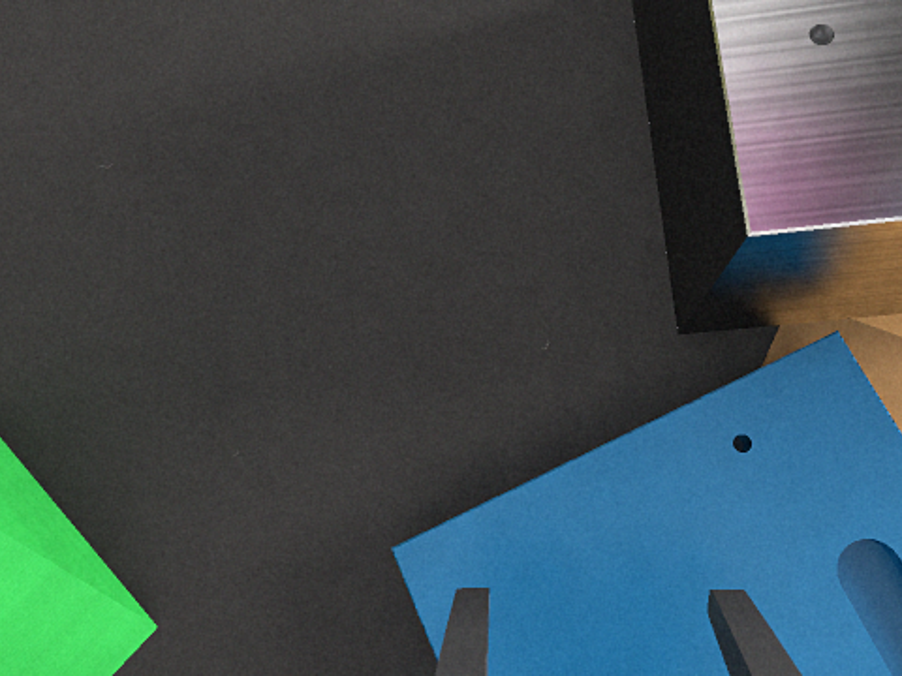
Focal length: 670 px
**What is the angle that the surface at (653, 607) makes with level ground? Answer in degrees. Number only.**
0

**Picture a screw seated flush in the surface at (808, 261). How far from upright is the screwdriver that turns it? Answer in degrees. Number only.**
90

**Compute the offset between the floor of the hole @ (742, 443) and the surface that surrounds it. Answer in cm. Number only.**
0.8

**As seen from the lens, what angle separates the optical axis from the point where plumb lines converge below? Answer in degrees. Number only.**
16

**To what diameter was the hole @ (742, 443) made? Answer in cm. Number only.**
0.5

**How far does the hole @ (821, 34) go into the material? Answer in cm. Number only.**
0.4

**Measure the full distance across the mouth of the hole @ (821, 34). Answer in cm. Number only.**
0.4

